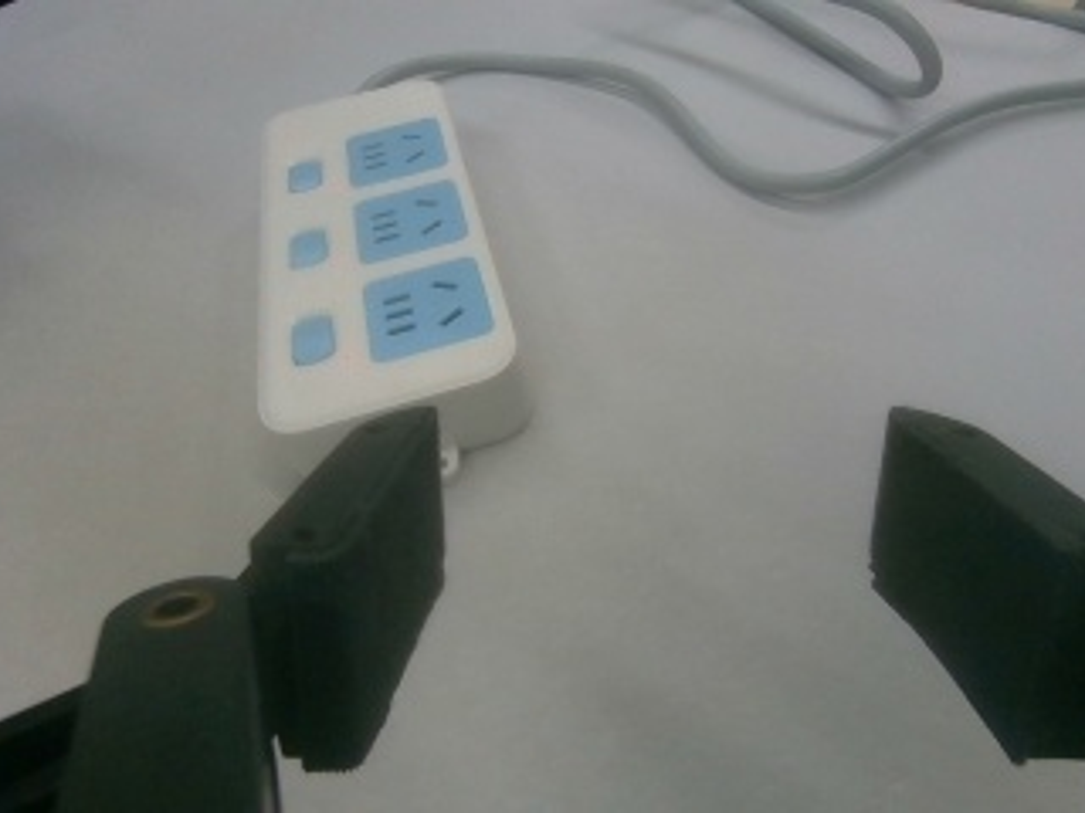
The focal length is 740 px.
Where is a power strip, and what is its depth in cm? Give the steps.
Location: (384, 320)
Opposite edges: (260, 316), (491, 258)
Size in pixels = sqrt((491 - 260)^2 + (316 - 258)^2) = 238 px
True size: about 7.0 cm
Depth = focal length * true size / size in pixels = 740 * 7.0 / 238 = 21.8 cm
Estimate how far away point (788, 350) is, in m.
0.227
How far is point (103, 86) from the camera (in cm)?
37.6
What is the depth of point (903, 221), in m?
0.259
